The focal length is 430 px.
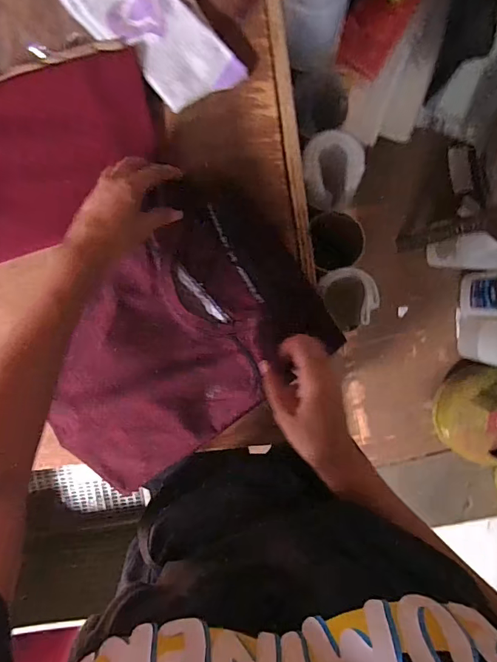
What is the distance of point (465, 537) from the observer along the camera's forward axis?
128.9cm

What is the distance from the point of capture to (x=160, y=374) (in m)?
0.499

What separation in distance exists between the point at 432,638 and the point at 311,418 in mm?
200

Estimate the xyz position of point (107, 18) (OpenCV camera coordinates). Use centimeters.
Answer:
(-15.5, -34.0, 48.8)

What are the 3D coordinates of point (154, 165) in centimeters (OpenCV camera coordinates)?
(-9.4, -16.3, 43.9)

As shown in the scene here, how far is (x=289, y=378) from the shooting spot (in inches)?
15.68

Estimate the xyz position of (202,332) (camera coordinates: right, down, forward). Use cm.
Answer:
(-5.2, 0.3, 49.5)

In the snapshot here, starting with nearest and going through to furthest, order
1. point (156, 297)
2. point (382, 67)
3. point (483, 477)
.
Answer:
point (156, 297) → point (382, 67) → point (483, 477)

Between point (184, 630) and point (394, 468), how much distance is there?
119.5 cm

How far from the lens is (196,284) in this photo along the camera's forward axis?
0.492 meters

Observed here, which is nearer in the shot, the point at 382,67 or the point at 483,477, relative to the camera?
the point at 382,67

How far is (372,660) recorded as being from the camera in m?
0.195

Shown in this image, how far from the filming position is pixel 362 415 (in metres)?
1.288

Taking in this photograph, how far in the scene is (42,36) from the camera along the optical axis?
506 mm

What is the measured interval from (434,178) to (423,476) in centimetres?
87.1

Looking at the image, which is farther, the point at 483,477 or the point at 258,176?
the point at 483,477

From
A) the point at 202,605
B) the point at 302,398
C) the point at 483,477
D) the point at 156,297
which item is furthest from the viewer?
the point at 483,477

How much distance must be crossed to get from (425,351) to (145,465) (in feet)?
3.255

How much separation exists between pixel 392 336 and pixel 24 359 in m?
1.122

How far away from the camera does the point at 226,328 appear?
49.2 centimetres

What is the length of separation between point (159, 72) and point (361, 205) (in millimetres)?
903

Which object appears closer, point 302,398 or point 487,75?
point 302,398

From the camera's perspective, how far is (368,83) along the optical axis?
2.837 ft
